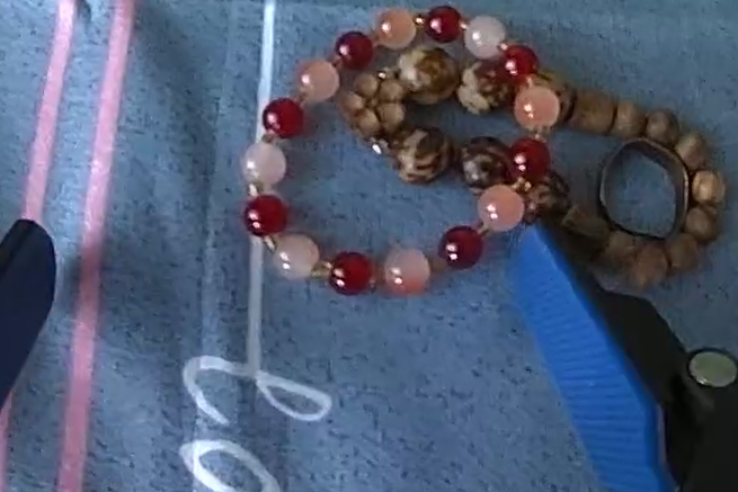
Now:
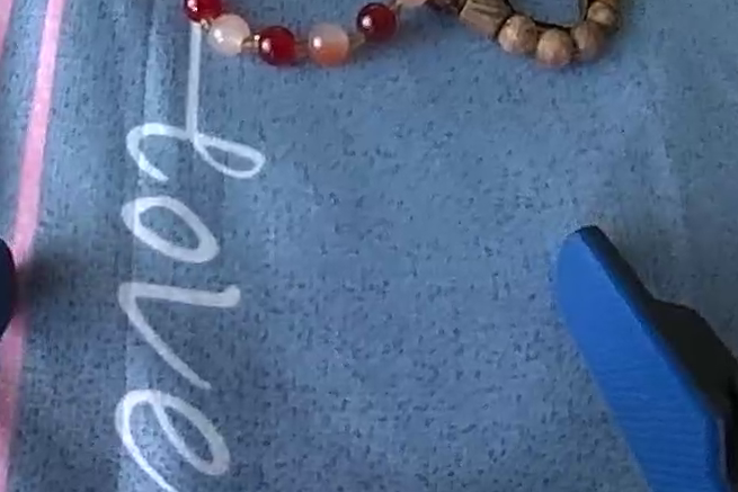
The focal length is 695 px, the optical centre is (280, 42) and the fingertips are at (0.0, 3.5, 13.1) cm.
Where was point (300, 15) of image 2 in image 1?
[374, 224]
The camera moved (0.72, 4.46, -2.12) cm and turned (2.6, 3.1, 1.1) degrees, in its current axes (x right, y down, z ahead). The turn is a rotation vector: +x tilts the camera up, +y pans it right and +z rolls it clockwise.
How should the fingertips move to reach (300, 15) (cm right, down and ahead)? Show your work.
Match in image 1: (374, 224)
Lens distortion: small
With the camera's turn undone = (374, 224) rotated by (-2.6, -3.1, -1.1) degrees = (341, 255)
Disparity in y = 255 - 15 = 240 px
Pixels from centre = 255 - 42 = 213 px
Depth = (focal length × move down - pixels from centre × move ahead) / disparity = (695 × 4.46 - 213 × (-2.12)) / 240 = (3099.7 - (-451.56)) / 240 = 3551.26 / 240 = 14.8 cm
Right of the camera = (x - centre x) × depth / focal length = (300 - 280) × 14.8 / 695 = 0.4 cm
Down from the camera = (y - centre y) × depth / focal length = (15 - 42) × 14.8 / 695 = -0.6 cm
From the fingertips = (right, down, depth) - fingertips = (0.4, -0.6, 14.8) - (0.0, 3.5, 13.1) = (0.4, -4.1, 1.7) cm
Between the fingers? no
